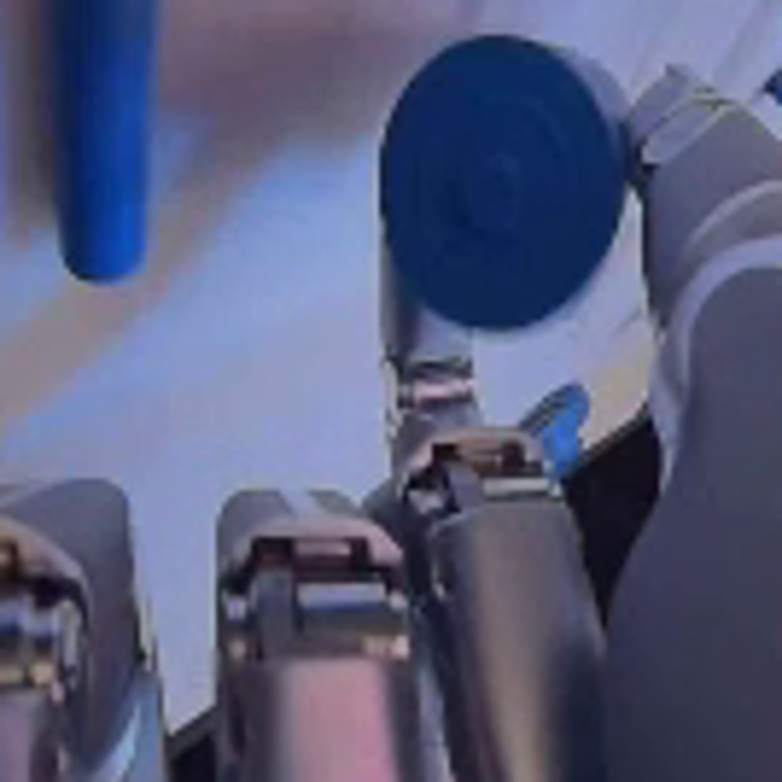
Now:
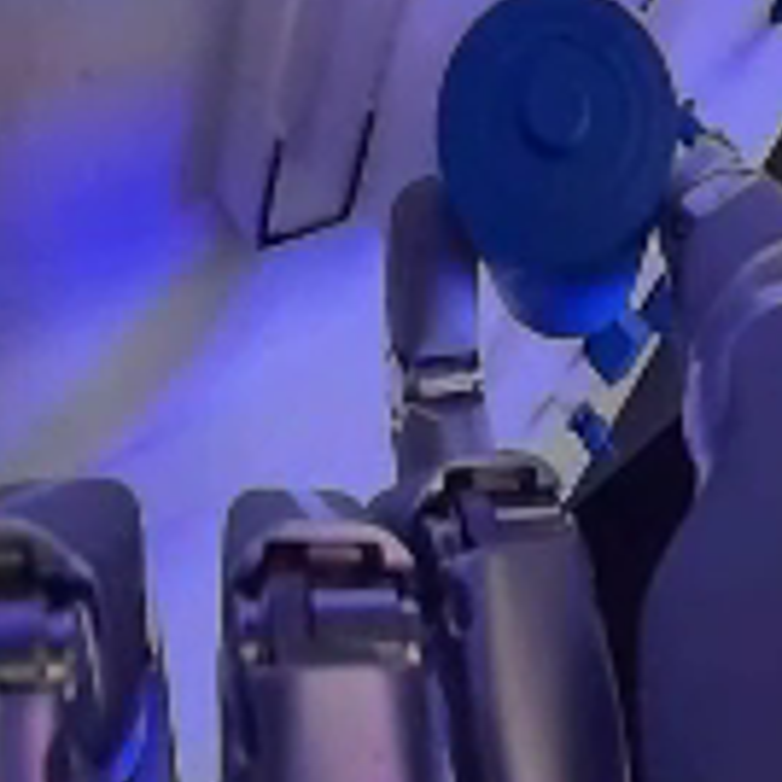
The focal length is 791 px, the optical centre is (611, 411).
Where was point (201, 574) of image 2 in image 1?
[367, 417]
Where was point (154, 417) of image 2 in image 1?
[373, 270]
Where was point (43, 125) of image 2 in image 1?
[366, 33]
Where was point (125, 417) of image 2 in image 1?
[354, 266]
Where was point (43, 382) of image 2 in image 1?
[312, 227]
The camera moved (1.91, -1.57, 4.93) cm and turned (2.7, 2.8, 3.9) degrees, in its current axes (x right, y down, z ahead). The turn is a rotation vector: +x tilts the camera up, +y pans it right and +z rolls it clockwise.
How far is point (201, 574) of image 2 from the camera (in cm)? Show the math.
In image 1: (367, 417)
Lens distortion: too large to triangulate
Depth ~ 18.8 cm
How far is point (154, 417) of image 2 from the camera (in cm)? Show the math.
In image 1: (373, 270)
Lens distortion: too large to triangulate
Depth ~ 14.0 cm
